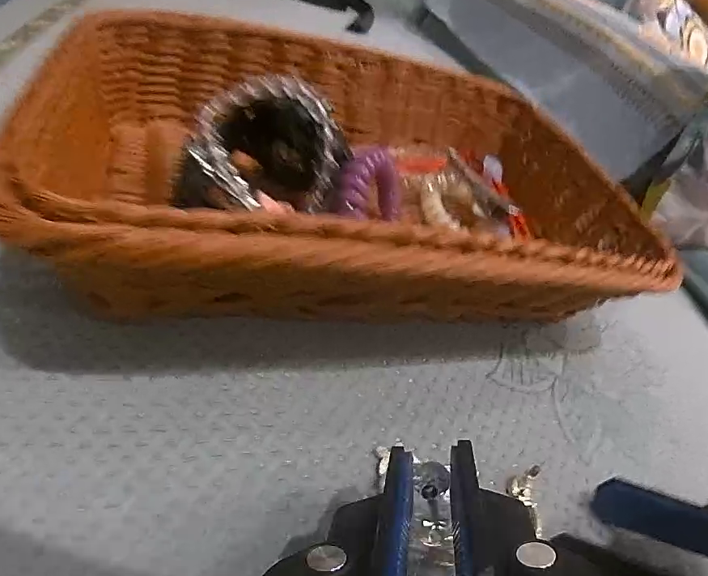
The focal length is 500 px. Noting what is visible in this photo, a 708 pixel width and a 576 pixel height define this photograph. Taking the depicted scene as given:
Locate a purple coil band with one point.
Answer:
[366,176]

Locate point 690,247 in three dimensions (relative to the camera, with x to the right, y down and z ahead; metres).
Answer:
(0.333, -0.049, 0.417)

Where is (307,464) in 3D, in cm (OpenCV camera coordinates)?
(-1.5, 5.3, 14.4)

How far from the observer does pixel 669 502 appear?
0.453 feet

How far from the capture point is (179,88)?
244mm

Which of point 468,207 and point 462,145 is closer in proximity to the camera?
point 468,207

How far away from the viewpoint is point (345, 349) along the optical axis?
0.18 m

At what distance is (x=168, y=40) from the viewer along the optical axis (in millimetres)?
228

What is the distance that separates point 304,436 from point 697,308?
16.86 inches

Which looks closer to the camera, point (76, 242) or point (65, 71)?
point (76, 242)

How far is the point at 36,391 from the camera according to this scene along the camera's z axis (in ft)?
0.42

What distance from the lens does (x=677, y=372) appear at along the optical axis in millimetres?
266

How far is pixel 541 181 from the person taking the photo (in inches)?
11.38

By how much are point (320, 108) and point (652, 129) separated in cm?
47.3

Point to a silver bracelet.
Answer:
(273,126)

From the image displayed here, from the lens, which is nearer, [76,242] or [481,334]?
[76,242]

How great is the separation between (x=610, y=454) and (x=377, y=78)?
9.45 inches

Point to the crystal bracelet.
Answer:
[432, 515]

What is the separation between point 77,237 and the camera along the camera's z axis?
10.0cm

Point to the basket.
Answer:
[305,280]

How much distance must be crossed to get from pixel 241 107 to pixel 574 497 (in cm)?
19.6
